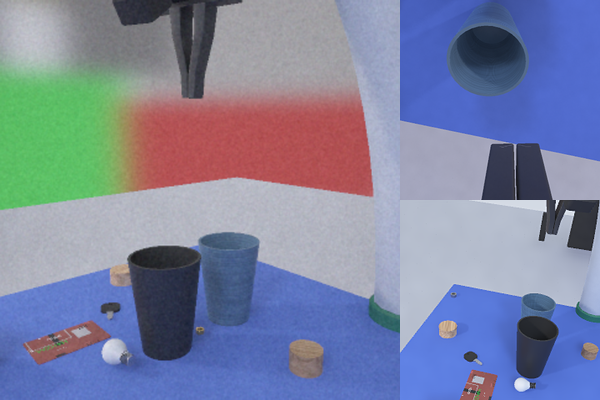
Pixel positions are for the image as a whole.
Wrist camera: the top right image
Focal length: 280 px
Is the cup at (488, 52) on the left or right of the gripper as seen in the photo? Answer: left
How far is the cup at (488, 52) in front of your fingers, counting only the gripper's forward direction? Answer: roughly 24.8 cm
